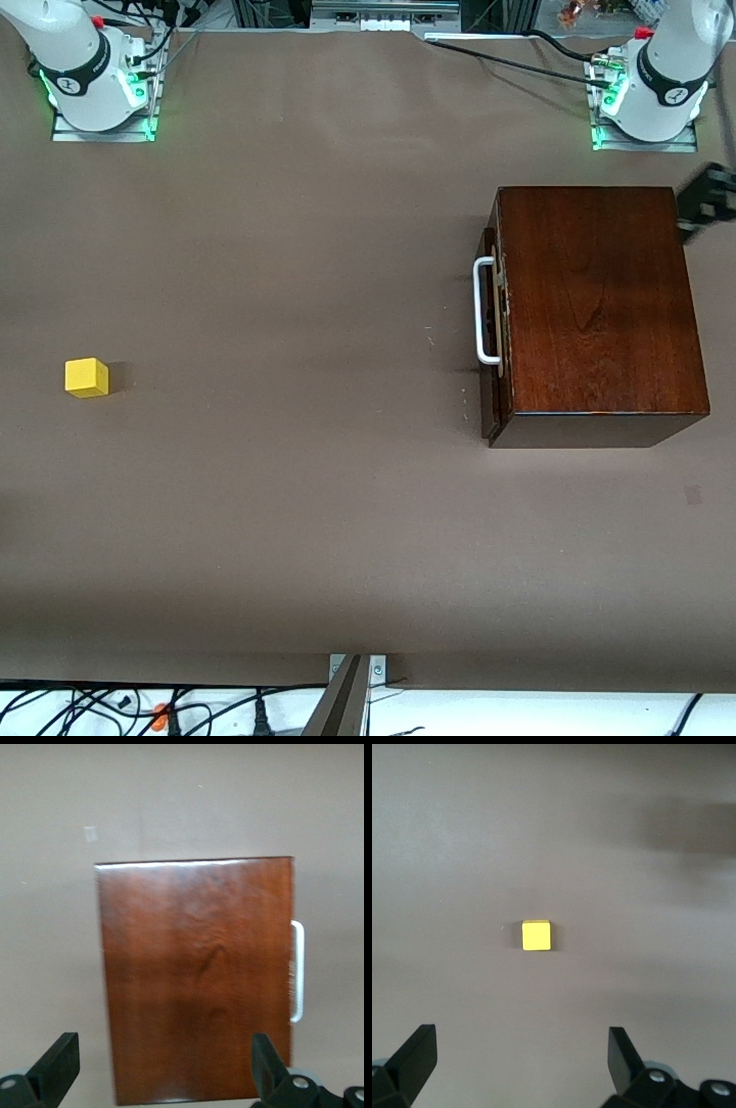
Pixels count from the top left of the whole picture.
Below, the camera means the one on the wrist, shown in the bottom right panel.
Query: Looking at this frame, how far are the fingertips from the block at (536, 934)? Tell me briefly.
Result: approx 368 mm
